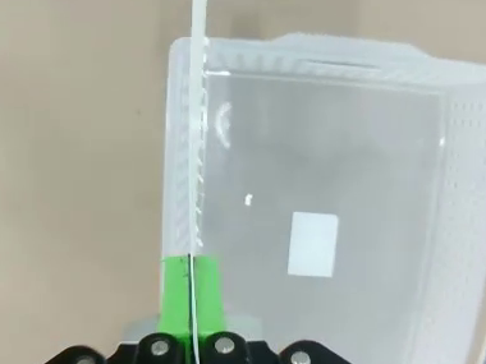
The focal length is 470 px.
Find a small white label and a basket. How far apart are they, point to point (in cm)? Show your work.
Small white label: pixel (311, 243), depth ≈ 34.8 cm
Basket: pixel (464, 183), depth ≈ 30.1 cm
Offset across the image ≈ 11.4 cm
Depth offset = 34.8 − 30.1 = 4.7 cm
Straight-line distance = √(offset across the image² + depth offset²) = √(11.4² + 4.7²) = 12.3 cm
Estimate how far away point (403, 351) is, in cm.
36.1
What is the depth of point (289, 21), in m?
0.33
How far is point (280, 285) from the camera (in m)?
0.35
